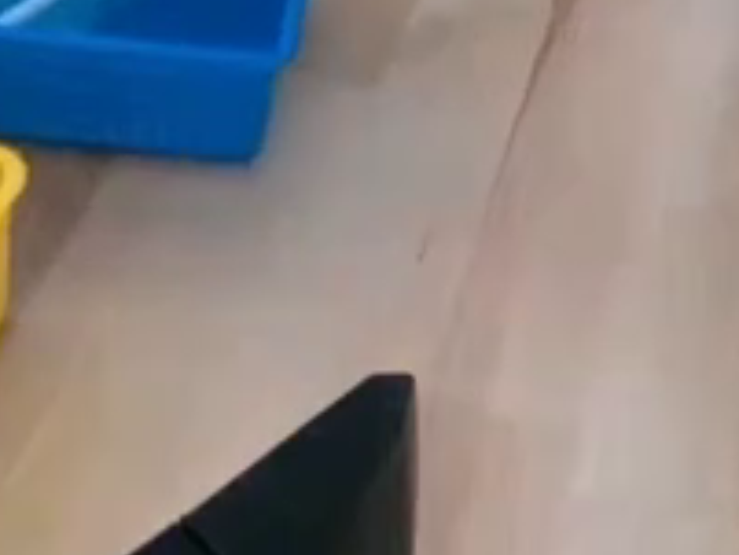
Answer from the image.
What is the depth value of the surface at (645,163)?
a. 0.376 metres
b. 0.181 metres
a. 0.376 metres
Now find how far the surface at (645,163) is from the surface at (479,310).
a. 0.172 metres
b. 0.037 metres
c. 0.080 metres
c. 0.080 metres
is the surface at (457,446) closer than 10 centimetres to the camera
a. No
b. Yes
a. No
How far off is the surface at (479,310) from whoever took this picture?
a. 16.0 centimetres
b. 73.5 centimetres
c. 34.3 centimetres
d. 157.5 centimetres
c. 34.3 centimetres
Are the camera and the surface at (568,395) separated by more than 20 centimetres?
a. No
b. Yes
b. Yes
